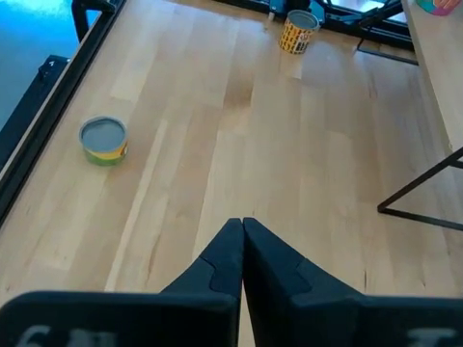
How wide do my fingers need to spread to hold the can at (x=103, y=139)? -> 6.3 cm.
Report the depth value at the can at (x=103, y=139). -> 43.9 cm.
